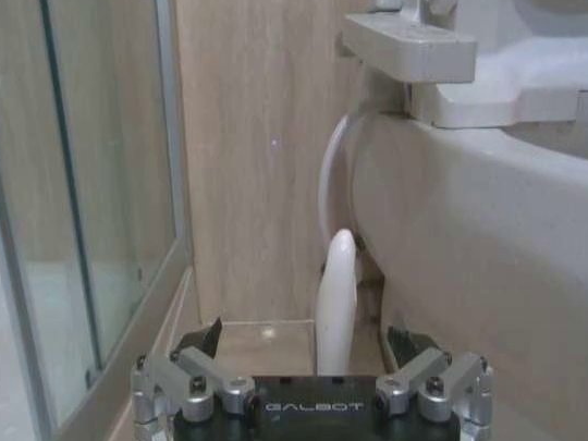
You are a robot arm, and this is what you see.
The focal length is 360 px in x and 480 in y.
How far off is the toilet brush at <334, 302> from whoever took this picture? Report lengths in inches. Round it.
It's 8 in away.

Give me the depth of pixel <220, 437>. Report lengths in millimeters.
The depth is 114 mm.

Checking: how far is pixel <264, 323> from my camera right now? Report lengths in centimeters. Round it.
83 cm.

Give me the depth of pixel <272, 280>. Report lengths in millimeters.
Looks like 821 mm.

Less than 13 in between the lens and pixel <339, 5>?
No.

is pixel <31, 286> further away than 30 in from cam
No.

